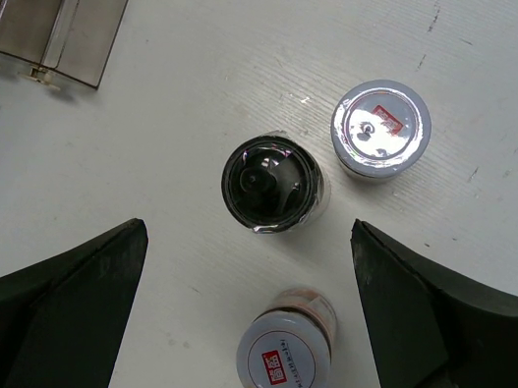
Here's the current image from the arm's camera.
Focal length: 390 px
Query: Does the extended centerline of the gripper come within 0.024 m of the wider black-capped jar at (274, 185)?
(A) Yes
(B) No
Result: (B) No
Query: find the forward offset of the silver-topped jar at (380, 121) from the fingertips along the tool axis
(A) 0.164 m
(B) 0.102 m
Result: (B) 0.102 m
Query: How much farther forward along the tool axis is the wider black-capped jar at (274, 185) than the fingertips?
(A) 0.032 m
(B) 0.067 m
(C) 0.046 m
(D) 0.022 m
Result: (B) 0.067 m
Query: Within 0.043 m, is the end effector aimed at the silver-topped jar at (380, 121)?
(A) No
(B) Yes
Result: (A) No
